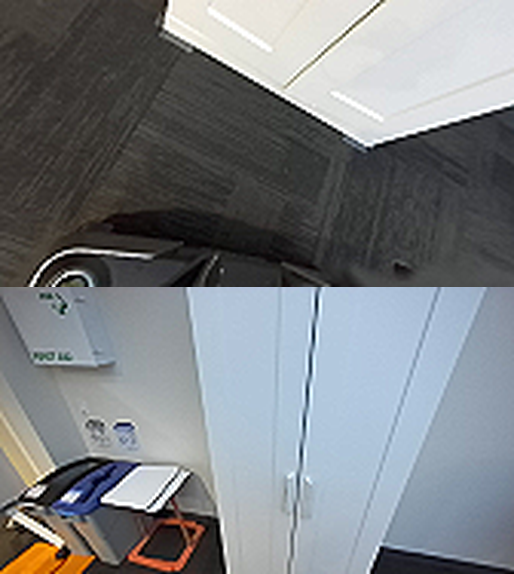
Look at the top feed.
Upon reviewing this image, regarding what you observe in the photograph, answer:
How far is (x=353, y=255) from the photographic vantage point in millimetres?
896

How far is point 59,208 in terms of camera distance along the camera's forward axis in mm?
631

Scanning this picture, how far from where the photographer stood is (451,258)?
1.05 m

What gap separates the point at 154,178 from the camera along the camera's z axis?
0.72 m

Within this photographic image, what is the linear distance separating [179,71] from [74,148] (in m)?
0.34

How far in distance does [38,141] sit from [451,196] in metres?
1.43

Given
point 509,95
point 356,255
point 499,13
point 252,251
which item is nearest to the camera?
point 499,13

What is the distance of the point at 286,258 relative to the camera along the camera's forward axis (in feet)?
2.67

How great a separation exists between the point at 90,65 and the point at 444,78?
86.7cm

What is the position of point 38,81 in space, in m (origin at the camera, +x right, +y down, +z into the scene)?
(-0.528, -0.173, 0.668)

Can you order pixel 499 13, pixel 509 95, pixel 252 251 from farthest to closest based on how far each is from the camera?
pixel 252 251 > pixel 509 95 > pixel 499 13

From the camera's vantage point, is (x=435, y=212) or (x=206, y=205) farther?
(x=435, y=212)

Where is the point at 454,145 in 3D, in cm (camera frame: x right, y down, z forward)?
(88.9, -2.7, 120.5)

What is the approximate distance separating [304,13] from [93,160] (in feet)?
1.99

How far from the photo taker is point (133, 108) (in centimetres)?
73.8

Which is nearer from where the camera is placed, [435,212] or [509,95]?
[509,95]

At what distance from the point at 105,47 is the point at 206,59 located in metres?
0.28

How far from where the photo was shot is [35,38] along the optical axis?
68.4 cm

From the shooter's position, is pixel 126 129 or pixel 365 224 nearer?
pixel 126 129

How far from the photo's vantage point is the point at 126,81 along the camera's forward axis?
74.6 centimetres

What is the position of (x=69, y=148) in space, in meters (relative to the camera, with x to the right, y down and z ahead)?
(-0.448, -0.007, 0.663)

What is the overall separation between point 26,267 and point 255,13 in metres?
0.76

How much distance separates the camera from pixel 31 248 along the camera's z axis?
1.961 feet
